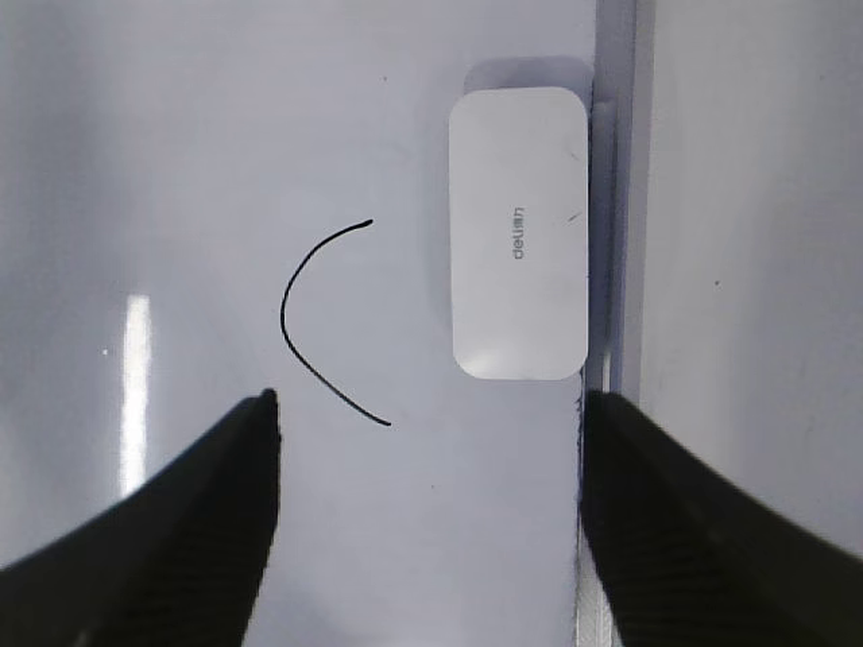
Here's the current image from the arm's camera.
- Estimate the distance that separates the white eraser at pixel column 517, row 140 and the curved black marker stroke at pixel column 370, row 221.
A: 9 cm
B: 4 cm
C: 6 cm
D: 3 cm
- A
- How big is the white eraser at pixel column 517, row 140 along its longest side?
A: 13 cm
B: 6 cm
- A
- More than 9.1 cm wide: is that true of the white eraser at pixel column 517, row 140?
A: Yes
B: No
- B
